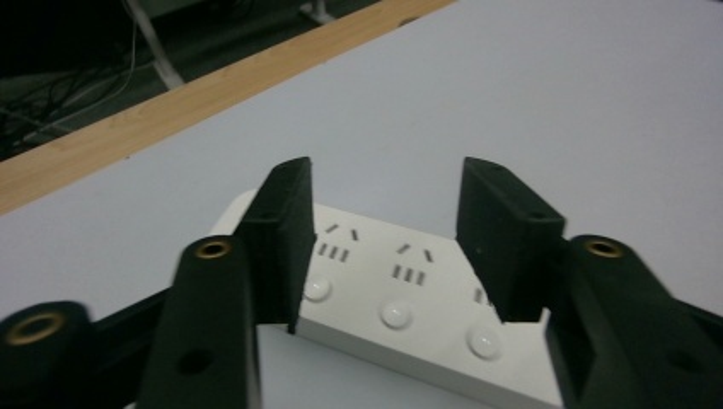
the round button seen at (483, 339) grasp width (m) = 0.015
